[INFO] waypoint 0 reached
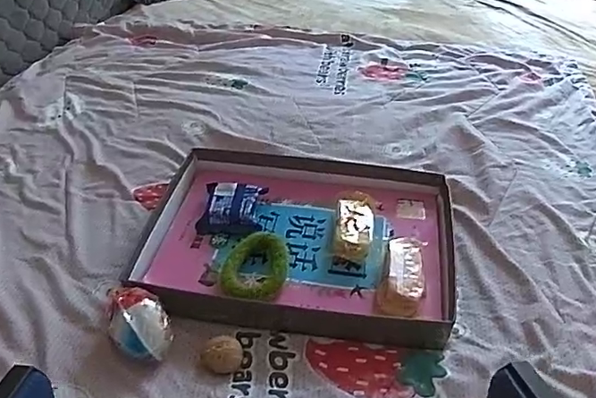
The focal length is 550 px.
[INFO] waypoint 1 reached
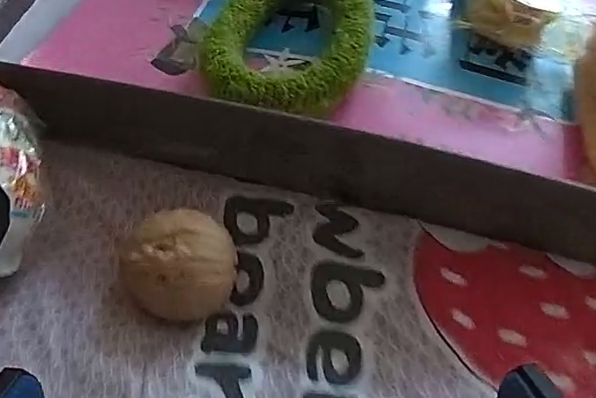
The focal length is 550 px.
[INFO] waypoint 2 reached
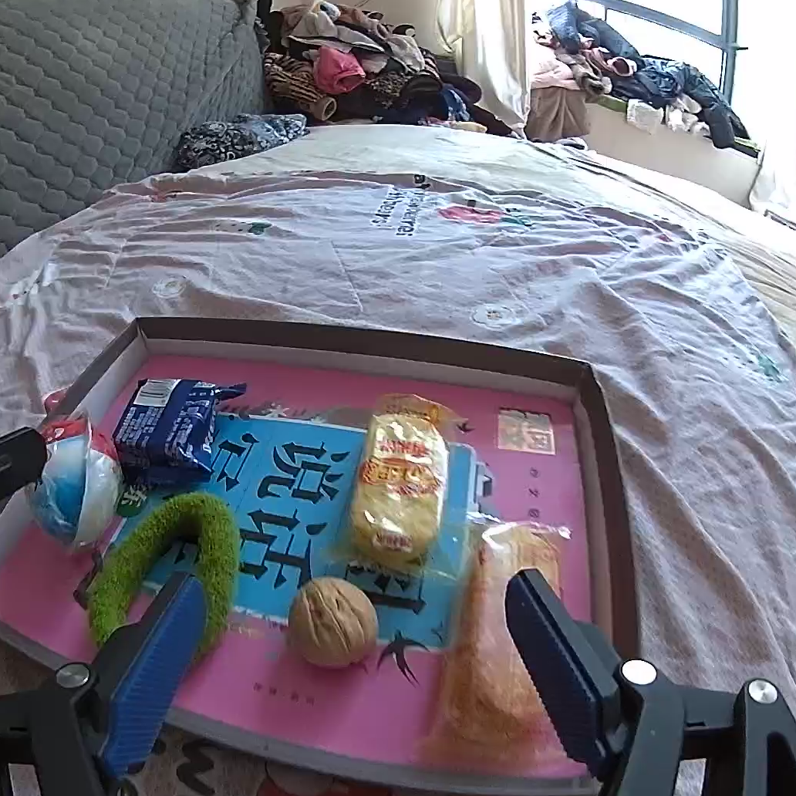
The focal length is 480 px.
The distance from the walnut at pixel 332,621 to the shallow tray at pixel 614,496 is 0.14 metres.
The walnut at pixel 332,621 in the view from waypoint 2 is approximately 0.03 metres in width.
